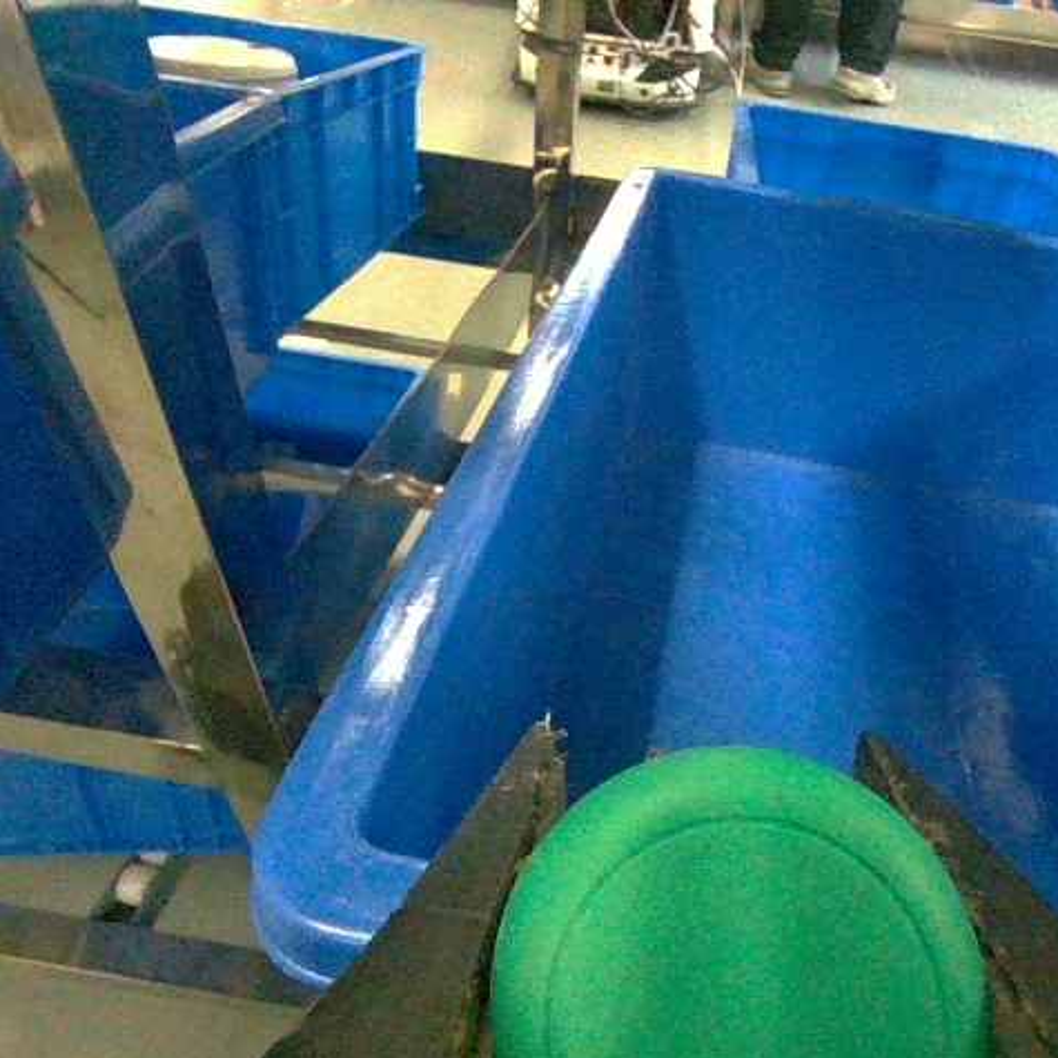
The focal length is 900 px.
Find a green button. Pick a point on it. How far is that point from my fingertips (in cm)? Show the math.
Where the fingertips would meet: pixel (699, 753), depth ≈ 10.1 cm
Green button: pixel (736, 927), depth ≈ 6.7 cm
Ahead = object depth − fingertip depth = 6.7 − 10.1 = -3.4 cm
Right of the fingertips ≈ 0.0 cm
Down from the fingertips ≈ 0.6 cm
Straight-line distance = √(ahead² + right² + down²) = √((-3.4)² + 0.0² + 0.6²) = 3.5 cm
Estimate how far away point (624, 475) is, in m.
0.568
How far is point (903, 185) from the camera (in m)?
0.912
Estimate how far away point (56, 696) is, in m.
0.379
